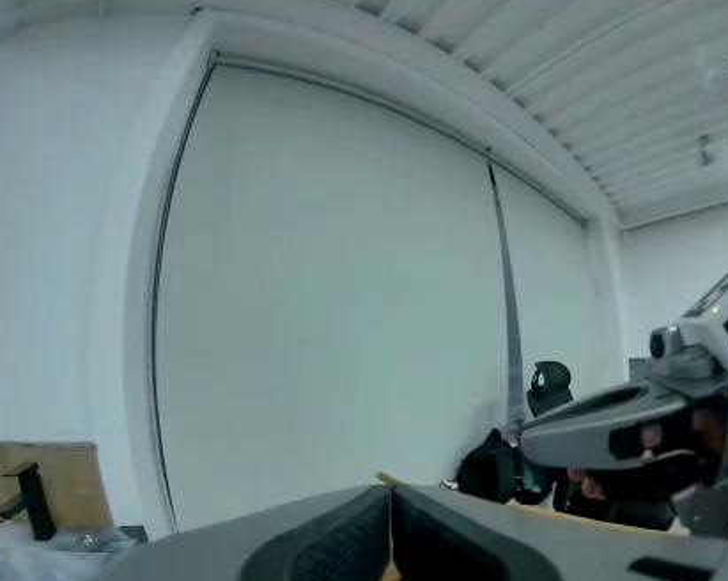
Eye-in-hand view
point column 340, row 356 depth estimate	38 inches.
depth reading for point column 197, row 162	36 inches.
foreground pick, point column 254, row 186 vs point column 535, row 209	Point column 254, row 186.
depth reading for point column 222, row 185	37 inches.
